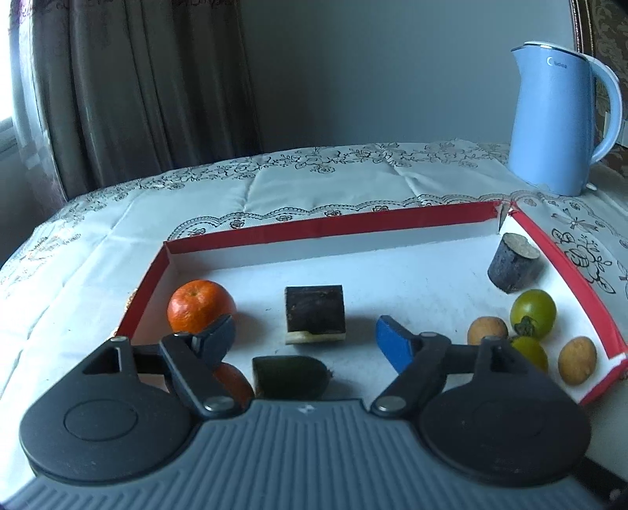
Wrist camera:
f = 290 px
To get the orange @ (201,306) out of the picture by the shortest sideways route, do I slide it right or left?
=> left
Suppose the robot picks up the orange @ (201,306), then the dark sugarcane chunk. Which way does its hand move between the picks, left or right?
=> right
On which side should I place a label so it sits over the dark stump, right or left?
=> right
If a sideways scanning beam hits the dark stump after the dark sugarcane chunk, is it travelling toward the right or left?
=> right
